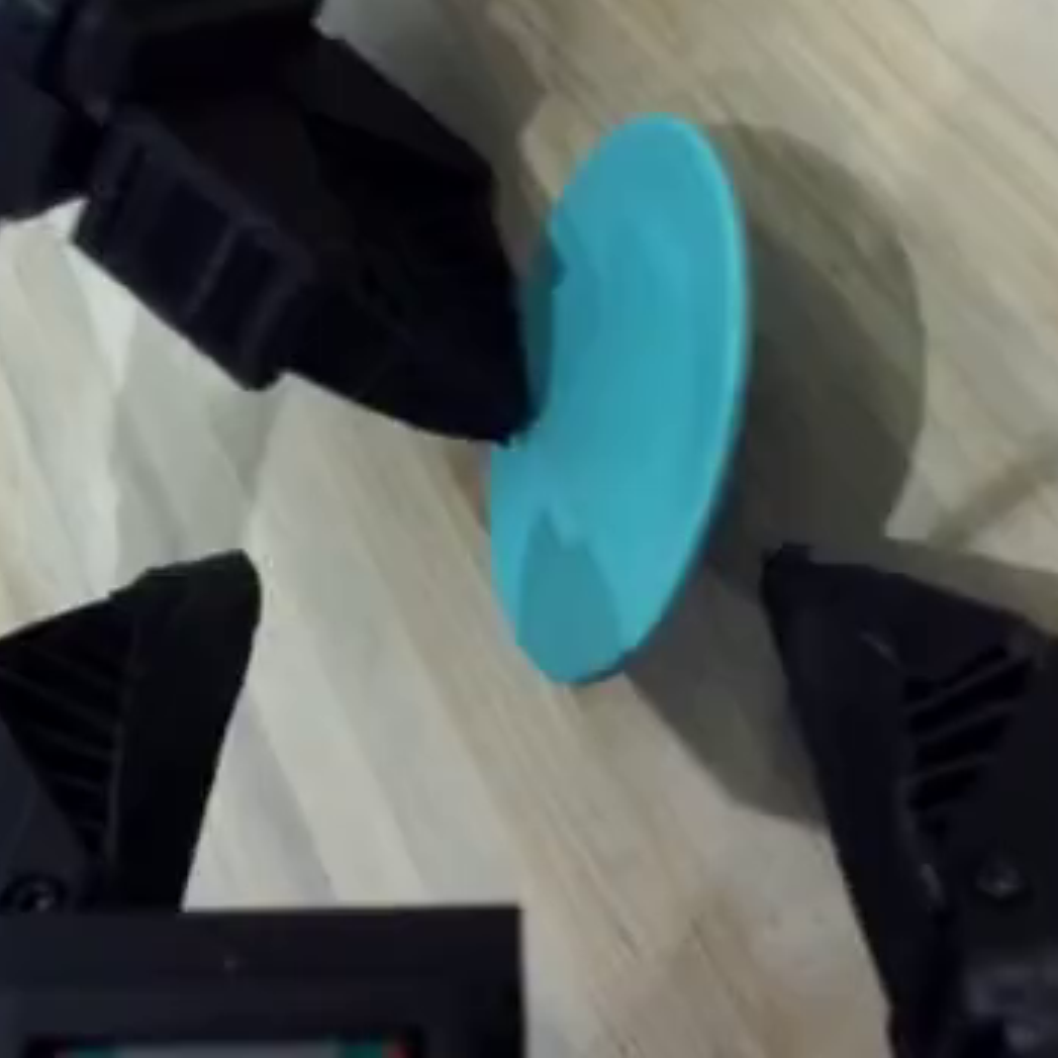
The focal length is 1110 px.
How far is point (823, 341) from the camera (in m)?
0.219
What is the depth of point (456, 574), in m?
0.304
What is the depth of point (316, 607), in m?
0.354
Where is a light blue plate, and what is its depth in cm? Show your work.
Location: (607, 480)
Endpoints: (571, 679), (677, 119)
Size in pixels = sqrt((677 - 571)**2 + (679 - 119)**2) = 570 px
Actual size ~ 10.7 cm
Distance = focal length * actual size / size in pixels = 1110 * 10.7 / 570 = 20.8 cm
